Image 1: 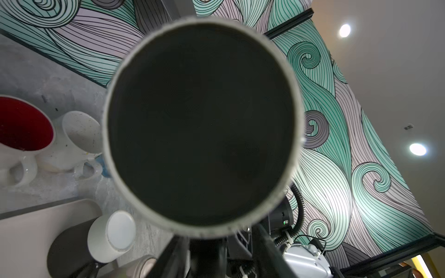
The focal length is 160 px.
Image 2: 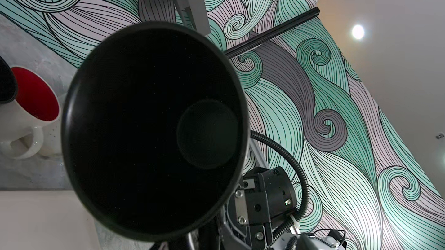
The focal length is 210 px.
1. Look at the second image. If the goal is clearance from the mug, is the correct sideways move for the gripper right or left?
right
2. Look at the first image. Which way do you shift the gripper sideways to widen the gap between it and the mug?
right
